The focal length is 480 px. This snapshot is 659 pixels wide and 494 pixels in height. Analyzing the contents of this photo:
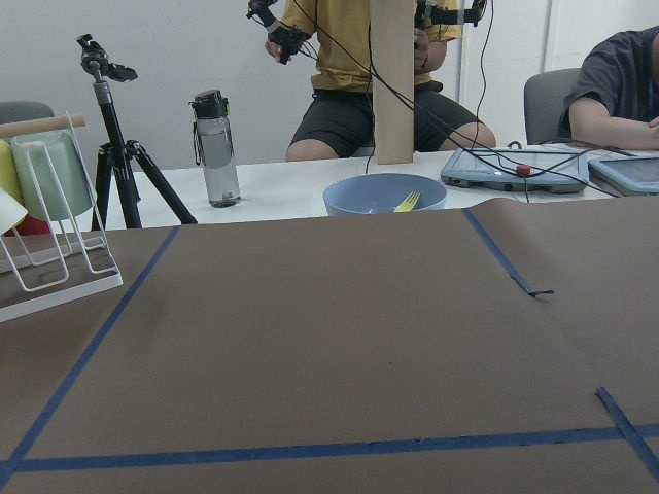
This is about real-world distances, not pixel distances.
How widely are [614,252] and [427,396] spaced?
31.5cm

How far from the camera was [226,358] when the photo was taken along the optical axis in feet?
1.31

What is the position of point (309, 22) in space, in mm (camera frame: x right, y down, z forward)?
(-69, -762, 1601)

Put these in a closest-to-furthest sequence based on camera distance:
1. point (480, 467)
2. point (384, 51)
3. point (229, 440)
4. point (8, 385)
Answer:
1. point (480, 467)
2. point (229, 440)
3. point (8, 385)
4. point (384, 51)

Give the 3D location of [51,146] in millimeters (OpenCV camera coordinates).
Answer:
(-283, -105, 486)

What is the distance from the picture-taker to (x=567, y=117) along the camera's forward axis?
4.576ft

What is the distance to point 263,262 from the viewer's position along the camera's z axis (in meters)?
0.55

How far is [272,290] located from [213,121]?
1.832ft

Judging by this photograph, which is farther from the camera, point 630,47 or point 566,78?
point 566,78

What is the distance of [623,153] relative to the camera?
3.756ft

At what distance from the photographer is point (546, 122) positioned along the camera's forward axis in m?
1.66

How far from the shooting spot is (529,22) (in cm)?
230.8

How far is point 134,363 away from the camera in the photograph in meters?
0.40

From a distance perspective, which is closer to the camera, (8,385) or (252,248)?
(8,385)

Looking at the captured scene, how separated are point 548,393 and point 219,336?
0.27 m

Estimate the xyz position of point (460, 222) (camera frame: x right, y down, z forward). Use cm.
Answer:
(16.9, -3.5, 61.9)

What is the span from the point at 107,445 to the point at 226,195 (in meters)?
0.73

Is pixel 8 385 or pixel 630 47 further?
pixel 630 47

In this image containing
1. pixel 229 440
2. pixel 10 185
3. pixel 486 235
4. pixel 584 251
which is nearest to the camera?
pixel 229 440

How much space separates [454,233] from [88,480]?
0.46m

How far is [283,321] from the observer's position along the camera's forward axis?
1.458 feet

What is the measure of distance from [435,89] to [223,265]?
4.226ft

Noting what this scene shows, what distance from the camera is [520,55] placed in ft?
7.77
